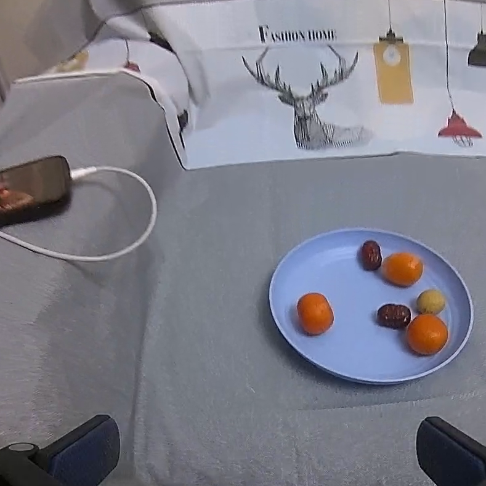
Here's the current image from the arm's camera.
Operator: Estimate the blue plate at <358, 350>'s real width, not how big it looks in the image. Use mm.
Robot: 195 mm.
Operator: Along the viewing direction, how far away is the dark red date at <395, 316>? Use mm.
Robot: 414 mm.
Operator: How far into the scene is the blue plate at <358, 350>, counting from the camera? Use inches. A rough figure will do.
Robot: 16 in.
